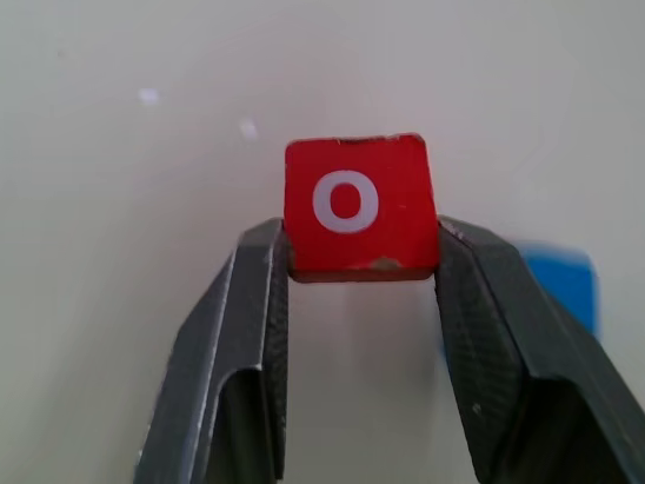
the red letter block width across:
31 mm.
distance from camera to the red letter block:
96 mm.
